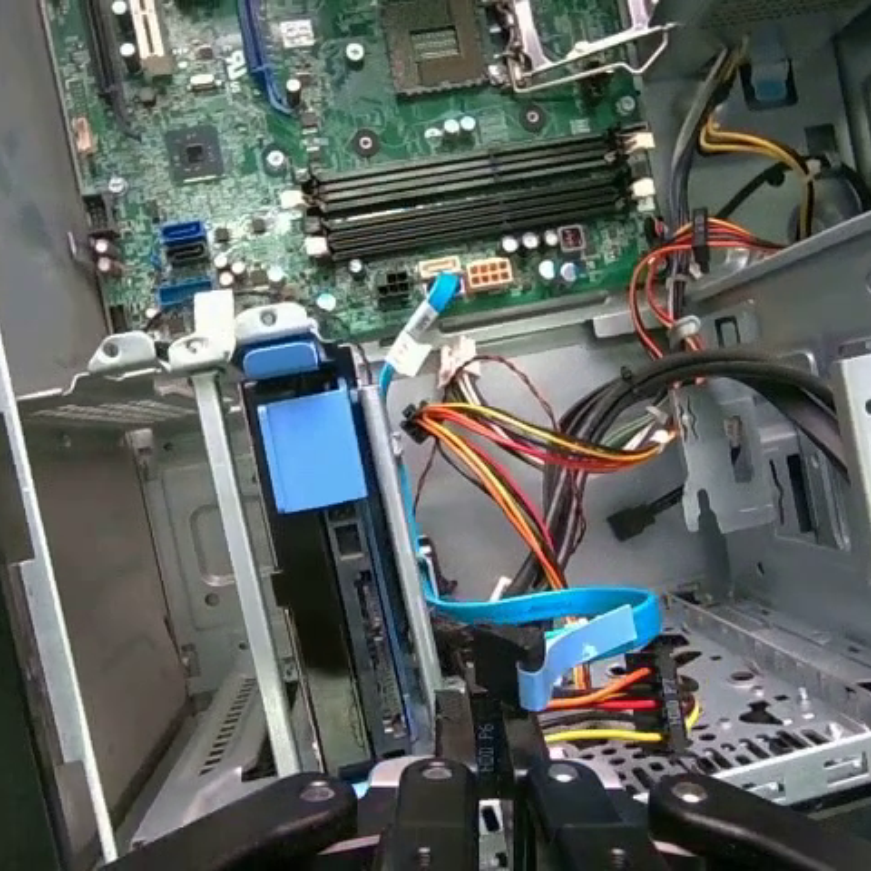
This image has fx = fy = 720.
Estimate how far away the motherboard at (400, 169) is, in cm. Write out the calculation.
Actual span ≈ 24.2 cm
Opposite edges: (78, 169), (648, 169)
Span in pixels = 648 − 78 = 570 px
Depth = focal length × actual span ÷ span in pixels = 720 × 24.2 ÷ 570 = 30.6 cm
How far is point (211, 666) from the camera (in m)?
0.320
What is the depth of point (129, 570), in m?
0.278
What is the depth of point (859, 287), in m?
0.215
